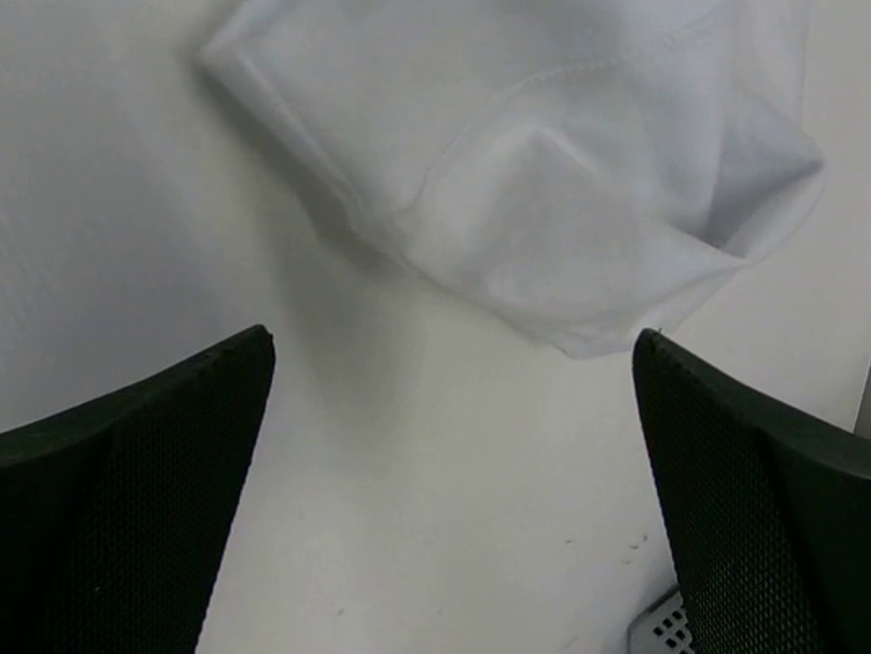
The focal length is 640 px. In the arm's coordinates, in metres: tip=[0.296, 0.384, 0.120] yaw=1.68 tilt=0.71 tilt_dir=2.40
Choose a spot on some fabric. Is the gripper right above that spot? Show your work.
Fabric: at (535, 75)
Going straight down, the gripper lands at: (305, 209)
Error right in the image ≈ 0.062 m
Error up in the image ≈ 0.048 m
Image right, in the arm's axes = (cos(yaw), sin(yaw)) = (cos(1.68), sin(1.68)) = (-0.109, 0.994)
Image up, in the arm's axes = (-sin(yaw), cos(yaw)) = (-0.994, -0.109)
Move = error right × image right + error up × image up = 0.062 × (-0.109, 0.994) + 0.048 × (-0.994, -0.109) = (-0.054, 0.056) m
New position = tip + move = (0.296, 0.384) + (-0.054, 0.056) = (0.242, 0.440) m
Length of the move = √((-0.054)² + 0.056²) = 0.078 m
Lined up (within 0.02 m)? 0.078 ≥ 0.02, so no
